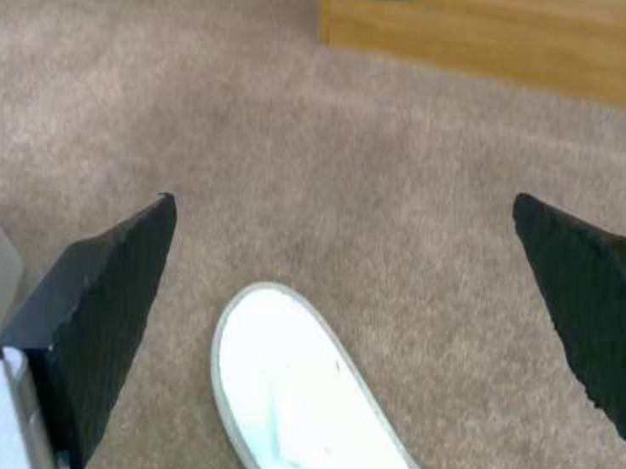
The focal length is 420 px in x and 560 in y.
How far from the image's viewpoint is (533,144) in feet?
1.814

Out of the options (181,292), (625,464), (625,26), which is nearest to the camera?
(625,464)

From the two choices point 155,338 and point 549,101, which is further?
point 549,101

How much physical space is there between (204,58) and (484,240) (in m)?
0.483

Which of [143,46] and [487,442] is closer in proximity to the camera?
[487,442]

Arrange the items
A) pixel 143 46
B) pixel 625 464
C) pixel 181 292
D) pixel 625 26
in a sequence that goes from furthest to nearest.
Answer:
pixel 143 46 > pixel 625 26 > pixel 181 292 > pixel 625 464

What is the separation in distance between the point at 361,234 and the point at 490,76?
33.2 centimetres

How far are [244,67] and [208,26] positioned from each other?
125 mm

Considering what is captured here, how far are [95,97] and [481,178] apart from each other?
22.05 inches

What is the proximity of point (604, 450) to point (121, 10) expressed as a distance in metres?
0.857

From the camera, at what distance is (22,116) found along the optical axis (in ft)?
1.948

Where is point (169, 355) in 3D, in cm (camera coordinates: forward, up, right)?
(39.3, -8.4, -13.5)

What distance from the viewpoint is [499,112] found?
58.8 cm

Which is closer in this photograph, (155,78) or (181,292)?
(181,292)

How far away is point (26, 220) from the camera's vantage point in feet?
1.627

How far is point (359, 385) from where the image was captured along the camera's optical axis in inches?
14.06

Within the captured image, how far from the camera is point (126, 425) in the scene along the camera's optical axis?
1.172ft

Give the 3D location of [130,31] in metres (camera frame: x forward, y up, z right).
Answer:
(0.719, 0.269, -0.323)

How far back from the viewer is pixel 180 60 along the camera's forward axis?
0.678 meters

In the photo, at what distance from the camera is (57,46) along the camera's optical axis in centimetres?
69.5

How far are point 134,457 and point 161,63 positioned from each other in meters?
0.487

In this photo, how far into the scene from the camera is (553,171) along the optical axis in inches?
20.62

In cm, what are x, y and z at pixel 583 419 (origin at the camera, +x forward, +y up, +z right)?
(35.8, -11.9, 23.2)
